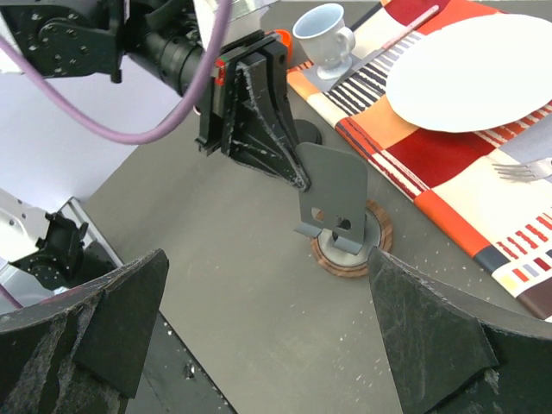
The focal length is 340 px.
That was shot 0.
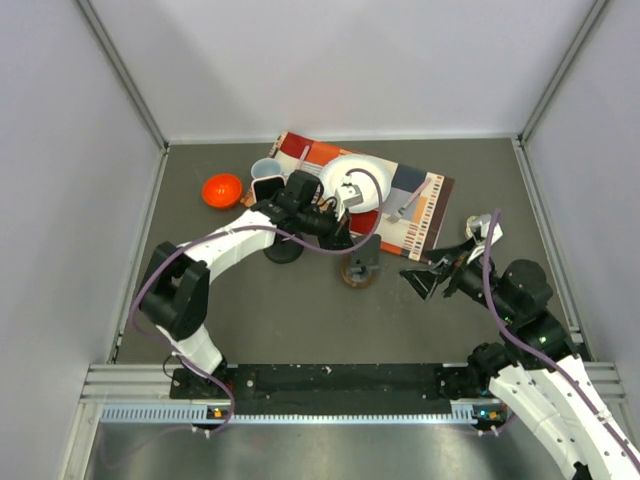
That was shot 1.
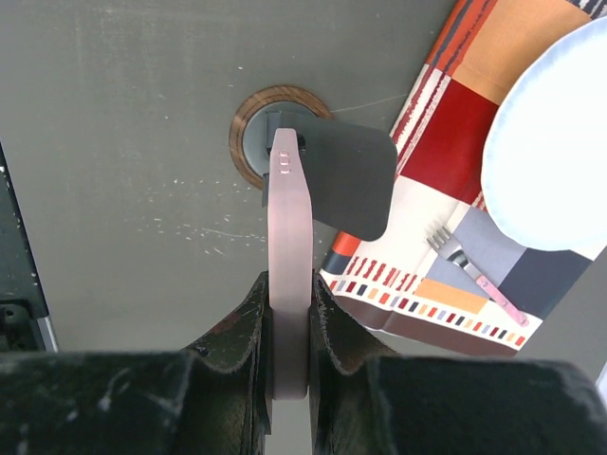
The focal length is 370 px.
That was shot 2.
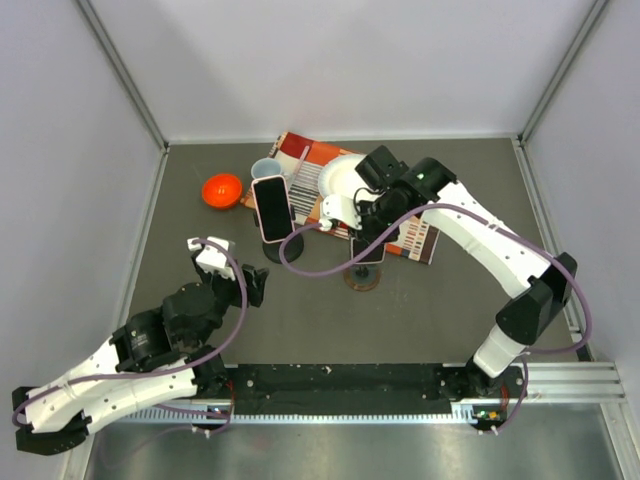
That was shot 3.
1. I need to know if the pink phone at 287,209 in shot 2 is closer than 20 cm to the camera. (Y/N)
Y
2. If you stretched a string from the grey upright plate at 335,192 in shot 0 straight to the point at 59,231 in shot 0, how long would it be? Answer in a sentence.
The distance from the grey upright plate at 335,192 in shot 0 to the point at 59,231 in shot 0 is 41.7 cm.
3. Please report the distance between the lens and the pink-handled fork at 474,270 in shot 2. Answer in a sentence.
The pink-handled fork at 474,270 in shot 2 lies at roughly 40.9 cm from the camera.
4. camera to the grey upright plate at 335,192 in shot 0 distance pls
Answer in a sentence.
The camera is separated from the grey upright plate at 335,192 in shot 0 by 29.5 cm.
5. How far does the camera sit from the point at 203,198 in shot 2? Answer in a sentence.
Judging by eye, the point at 203,198 in shot 2 is 33.9 cm from the camera.
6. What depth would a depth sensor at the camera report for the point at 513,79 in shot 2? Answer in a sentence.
The range from the camera to the point at 513,79 in shot 2 is 32.7 cm.
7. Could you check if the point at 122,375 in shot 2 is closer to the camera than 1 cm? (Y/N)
N
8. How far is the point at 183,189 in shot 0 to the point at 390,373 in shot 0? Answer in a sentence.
The direct distance between the point at 183,189 in shot 0 and the point at 390,373 in shot 0 works out to 45.4 cm.
